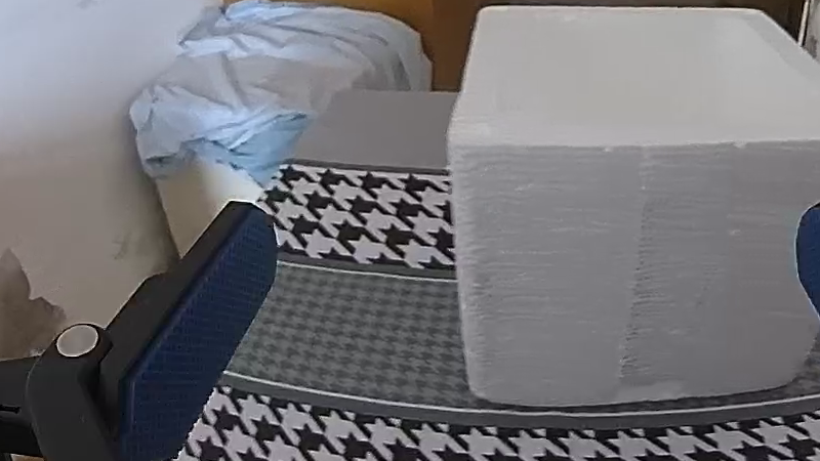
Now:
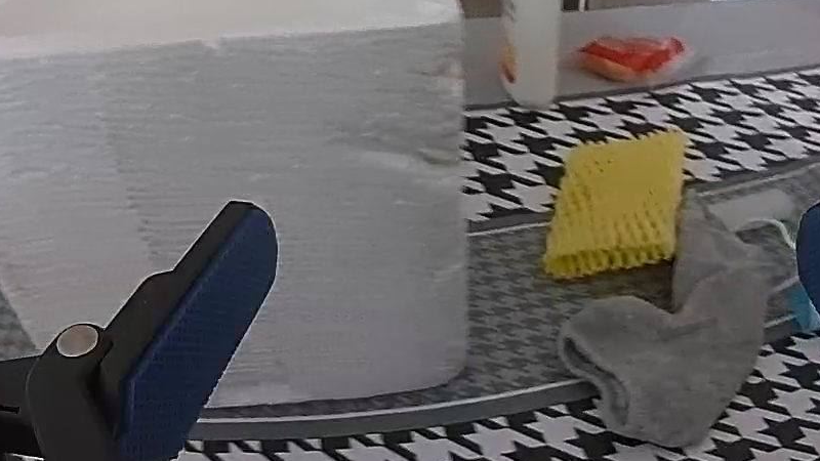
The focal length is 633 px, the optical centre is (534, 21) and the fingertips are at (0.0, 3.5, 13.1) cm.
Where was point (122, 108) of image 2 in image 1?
[661, 186]
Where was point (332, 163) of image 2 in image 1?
[792, 225]
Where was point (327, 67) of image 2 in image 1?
[817, 162]
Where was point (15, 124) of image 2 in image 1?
[560, 193]
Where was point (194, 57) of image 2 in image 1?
[726, 154]
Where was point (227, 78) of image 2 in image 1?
[743, 168]
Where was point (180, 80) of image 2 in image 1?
[712, 168]
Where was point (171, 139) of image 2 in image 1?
[689, 208]
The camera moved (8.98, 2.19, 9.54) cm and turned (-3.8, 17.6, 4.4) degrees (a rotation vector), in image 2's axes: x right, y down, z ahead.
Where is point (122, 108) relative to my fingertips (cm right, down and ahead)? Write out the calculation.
Match in image 1: (661, 186)
Lens distortion: too large to triangulate
Depth by eye ~ 14.1 cm
Right of the camera ~ -10.9 cm
Down from the camera ~ 2.3 cm
Offset = (right, down, depth) - fingertips = (-10.9, 2.3, 14.1) - (0.0, 3.5, 13.1) = (-10.9, -1.2, 1.0) cm
If I closed now, would that point be between the fingertips? no
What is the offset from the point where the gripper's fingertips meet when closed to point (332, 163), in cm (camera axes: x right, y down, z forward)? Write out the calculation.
Match in image 1: (792, 225)
Lens distortion: too large to triangulate
Depth by eye ~ 16.8 cm
Right of the camera ~ -5.7 cm
Down from the camera ~ 4.0 cm
Offset = (right, down, depth) - fingertips = (-5.7, 4.0, 16.8) - (0.0, 3.5, 13.1) = (-5.7, 0.5, 3.7) cm
If I closed now, would that point be between the fingertips? no
